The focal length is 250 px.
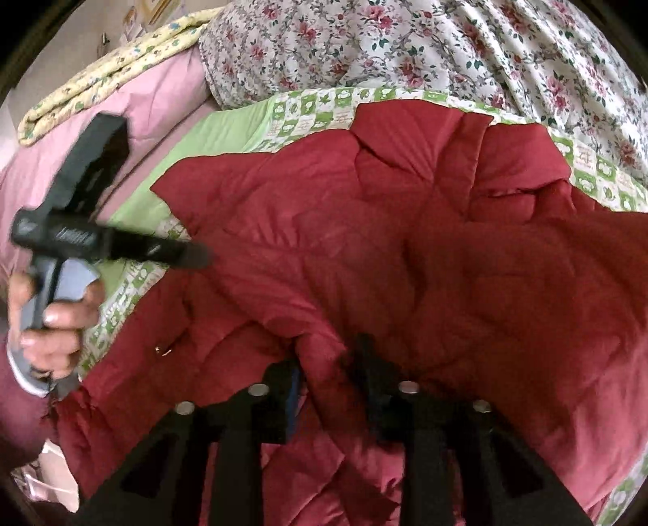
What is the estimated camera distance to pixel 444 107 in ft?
0.721

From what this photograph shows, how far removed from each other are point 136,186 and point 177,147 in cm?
16.4

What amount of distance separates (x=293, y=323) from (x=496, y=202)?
0.193 m

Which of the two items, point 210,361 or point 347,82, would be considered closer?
point 210,361

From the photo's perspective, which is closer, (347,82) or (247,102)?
(347,82)

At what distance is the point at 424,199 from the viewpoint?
0.675ft

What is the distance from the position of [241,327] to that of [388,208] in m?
0.155

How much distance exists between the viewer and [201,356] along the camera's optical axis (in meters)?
0.170

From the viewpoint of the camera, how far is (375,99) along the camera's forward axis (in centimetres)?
32.2

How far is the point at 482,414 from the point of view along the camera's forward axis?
60 millimetres

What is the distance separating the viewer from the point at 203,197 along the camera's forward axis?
30.5 cm

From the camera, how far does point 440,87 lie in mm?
267

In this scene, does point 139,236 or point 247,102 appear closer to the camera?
point 139,236

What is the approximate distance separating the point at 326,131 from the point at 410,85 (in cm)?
18.7

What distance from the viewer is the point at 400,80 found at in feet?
0.976

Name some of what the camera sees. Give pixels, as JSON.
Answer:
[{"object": "pink blanket", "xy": [134, 105]}, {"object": "floral quilt", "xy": [446, 49]}]

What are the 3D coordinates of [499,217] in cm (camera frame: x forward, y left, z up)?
(16.8, -14.3, 5.0)

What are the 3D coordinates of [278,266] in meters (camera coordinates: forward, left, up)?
(0.181, 0.037, 0.008)
